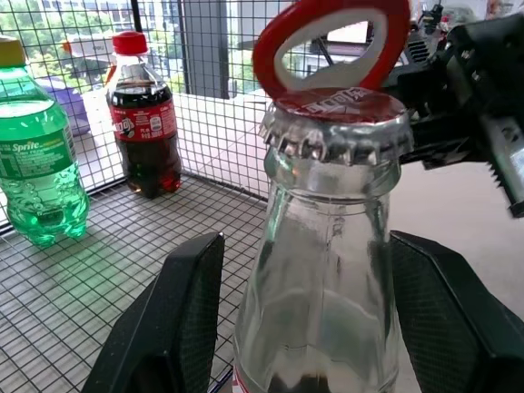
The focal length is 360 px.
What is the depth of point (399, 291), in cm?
9.2
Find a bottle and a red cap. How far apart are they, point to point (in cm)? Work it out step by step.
Bottle: pixel (27, 138), depth ≈ 25.0 cm
Red cap: pixel (130, 43), depth ≈ 31.3 cm
Difference in the image plane ≈ 10.9 cm
Depth difference = 31.3 - 25.0 = 6.3 cm
Total distance = √(difference in the image plane² + depth difference²) = √(10.9² + 6.3²) = 12.6 cm
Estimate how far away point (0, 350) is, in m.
0.219
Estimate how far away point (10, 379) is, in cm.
20.4
